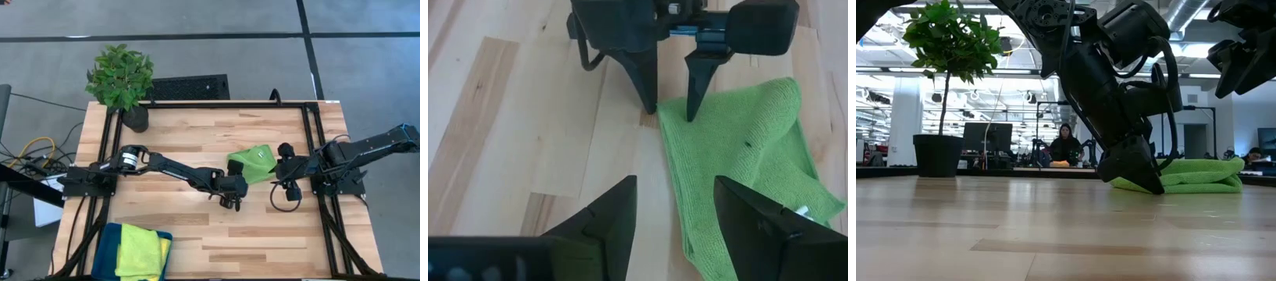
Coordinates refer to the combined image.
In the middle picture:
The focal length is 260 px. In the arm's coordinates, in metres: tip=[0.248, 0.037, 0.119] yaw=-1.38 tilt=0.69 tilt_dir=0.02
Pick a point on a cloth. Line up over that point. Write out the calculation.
Cloth: at (744, 162)
Where the gripper would land: (644, 206)
Offset right in the picture ≈ 0.093 m
Offset up in the picture ≈ 0.040 m
Picture right, in the arm's axes = (cos(yaw), sin(yaw)) = (cos(-1.38), sin(-1.38)) = (0.190, -0.982)
Picture up, in the arm's axes = (-sin(yaw), cos(yaw)) = (0.982, 0.190)
Move = offset right · picture right + offset up · picture up = 0.093 · (0.190, -0.982) + 0.040 · (0.982, 0.190) = (0.057, -0.084) m
New position = tip + move = (0.248, 0.037) + (0.057, -0.084) = (0.305, -0.047) m
Length of the move = √(0.057² + (-0.084)²) = 0.102 m
Lined up already (within 0.02 m)? 0.102 ≥ 0.02, so no
